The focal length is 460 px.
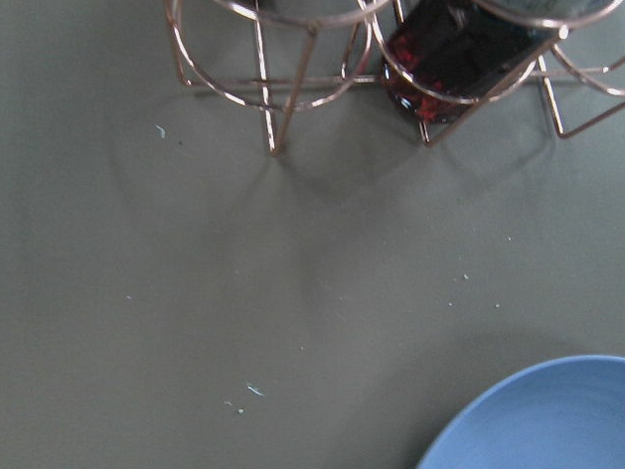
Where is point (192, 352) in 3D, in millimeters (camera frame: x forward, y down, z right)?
(221, 56, -57)

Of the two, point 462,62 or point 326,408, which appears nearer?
point 462,62

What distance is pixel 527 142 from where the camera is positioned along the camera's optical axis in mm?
278

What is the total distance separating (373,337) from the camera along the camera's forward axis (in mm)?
238

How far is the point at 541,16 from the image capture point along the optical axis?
0.161 metres

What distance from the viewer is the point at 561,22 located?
0.158 meters

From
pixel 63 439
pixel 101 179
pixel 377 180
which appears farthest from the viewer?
pixel 377 180

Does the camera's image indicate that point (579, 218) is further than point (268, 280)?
Yes

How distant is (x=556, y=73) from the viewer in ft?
0.939

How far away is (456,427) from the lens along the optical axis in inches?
8.26

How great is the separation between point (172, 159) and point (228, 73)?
0.190 ft

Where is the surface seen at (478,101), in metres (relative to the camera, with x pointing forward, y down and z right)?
(0.209, -0.060, 0.075)

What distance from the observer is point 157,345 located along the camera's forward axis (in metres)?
0.219

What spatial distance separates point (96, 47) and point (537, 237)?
264 mm

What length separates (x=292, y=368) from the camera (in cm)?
22.8

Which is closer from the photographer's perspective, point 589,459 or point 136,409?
point 136,409

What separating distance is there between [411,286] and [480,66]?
113 millimetres

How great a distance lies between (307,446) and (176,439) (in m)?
0.061

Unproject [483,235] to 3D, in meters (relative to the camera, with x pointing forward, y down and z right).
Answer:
(0.260, 0.001, 0.096)

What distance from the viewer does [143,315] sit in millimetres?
220

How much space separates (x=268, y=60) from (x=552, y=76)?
179 mm

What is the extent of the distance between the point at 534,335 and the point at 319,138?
0.160m

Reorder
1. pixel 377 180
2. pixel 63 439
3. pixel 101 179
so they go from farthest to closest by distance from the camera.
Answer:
pixel 377 180 → pixel 101 179 → pixel 63 439
